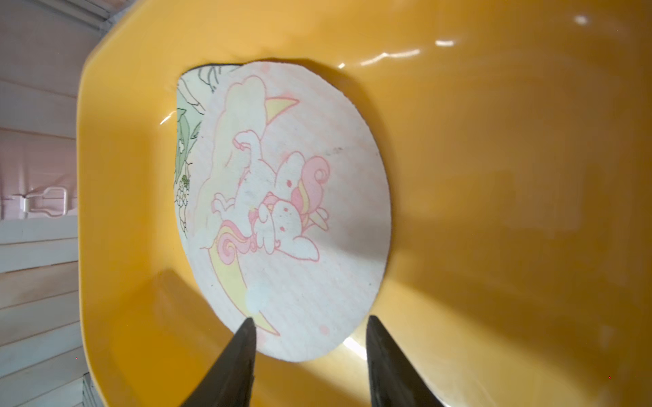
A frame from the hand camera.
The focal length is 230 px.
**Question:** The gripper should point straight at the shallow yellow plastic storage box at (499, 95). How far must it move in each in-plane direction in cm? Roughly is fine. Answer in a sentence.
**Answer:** Aiming the tool tip at the shallow yellow plastic storage box without moving forward requires 7 cm to the right and 8 cm up.

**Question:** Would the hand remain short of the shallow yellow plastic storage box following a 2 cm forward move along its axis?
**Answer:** Yes

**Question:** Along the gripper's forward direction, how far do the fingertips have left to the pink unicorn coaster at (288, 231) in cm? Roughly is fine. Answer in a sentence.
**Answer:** Measured along the approach axis, the fingertips are short of the pink unicorn coaster by 5 cm.

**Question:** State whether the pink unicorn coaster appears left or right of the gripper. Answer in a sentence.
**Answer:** The pink unicorn coaster is positioned to the gripper's left.

